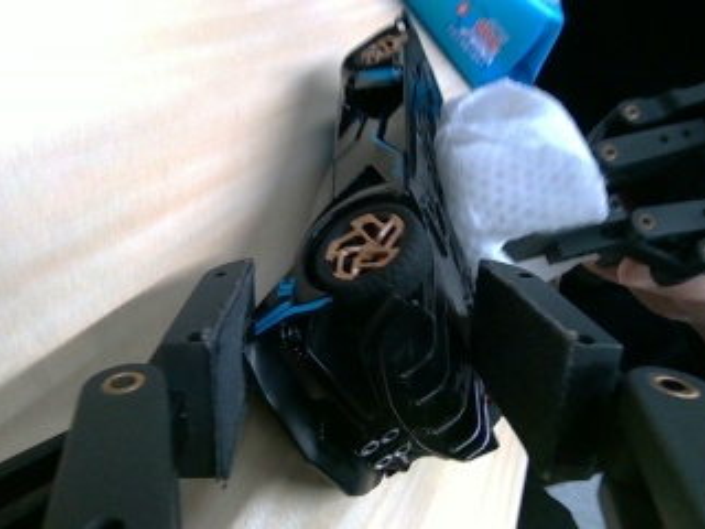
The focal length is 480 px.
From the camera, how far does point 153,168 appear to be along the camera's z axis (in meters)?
0.11

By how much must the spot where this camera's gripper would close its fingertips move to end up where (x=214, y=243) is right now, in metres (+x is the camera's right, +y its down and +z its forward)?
(-0.037, -0.013, 0.005)

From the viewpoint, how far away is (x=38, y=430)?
0.08 metres

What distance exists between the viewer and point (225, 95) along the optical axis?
0.14 meters

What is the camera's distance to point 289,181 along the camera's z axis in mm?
149

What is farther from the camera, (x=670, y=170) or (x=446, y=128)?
(x=670, y=170)

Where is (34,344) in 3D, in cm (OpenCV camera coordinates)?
(-5.7, 1.4, 8.1)

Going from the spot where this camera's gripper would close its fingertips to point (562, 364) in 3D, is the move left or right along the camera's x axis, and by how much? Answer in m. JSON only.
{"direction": "right", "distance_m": 0.027}

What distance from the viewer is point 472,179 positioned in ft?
0.47

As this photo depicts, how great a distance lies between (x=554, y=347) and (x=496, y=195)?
83 mm

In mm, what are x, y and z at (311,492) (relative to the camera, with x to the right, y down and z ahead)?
(-10, 53, 110)

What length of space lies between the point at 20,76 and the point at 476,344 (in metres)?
0.11

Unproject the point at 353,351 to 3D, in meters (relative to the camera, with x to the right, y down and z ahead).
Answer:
(0.000, 0.016, 0.086)

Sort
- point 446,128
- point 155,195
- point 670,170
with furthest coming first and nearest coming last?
point 670,170 → point 446,128 → point 155,195

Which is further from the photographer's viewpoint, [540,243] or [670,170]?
[670,170]

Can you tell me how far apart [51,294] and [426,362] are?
71 mm

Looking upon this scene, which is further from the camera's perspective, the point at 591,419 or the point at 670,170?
the point at 670,170

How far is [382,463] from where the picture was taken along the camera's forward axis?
0.09 metres

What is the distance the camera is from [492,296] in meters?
0.09

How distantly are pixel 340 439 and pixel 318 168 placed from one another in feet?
0.32

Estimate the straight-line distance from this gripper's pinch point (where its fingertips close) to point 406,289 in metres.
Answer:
0.03

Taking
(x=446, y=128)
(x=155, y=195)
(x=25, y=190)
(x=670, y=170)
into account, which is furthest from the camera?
(x=670, y=170)

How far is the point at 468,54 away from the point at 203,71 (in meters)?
0.20

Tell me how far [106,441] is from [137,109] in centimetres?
9.4

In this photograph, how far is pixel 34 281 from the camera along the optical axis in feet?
0.28

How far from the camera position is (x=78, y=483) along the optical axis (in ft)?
0.14

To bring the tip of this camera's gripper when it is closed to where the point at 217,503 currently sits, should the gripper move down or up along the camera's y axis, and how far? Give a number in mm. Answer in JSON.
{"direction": "down", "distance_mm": 39}
